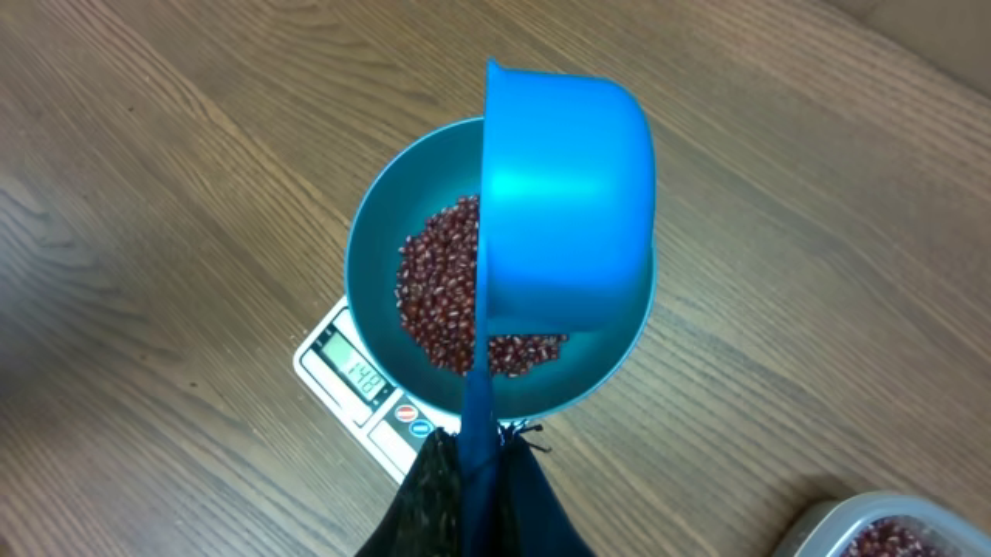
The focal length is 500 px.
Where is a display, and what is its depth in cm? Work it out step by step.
Position in the image: (338, 350)
Edges: (328, 341), (378, 392)
Apparent size = √((378 − 328)² + (392 − 341)²) = 71 px
Actual size ≈ 5.1 cm
Depth = focal length × actual size / apparent size = 500 × 5.1 / 71 = 35.9 cm
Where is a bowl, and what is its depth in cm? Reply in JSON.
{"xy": [431, 175], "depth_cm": 31.3}
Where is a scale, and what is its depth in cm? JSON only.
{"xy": [390, 423], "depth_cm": 34.1}
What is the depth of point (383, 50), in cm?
41.6
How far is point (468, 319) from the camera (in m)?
0.305
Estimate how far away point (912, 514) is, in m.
0.251
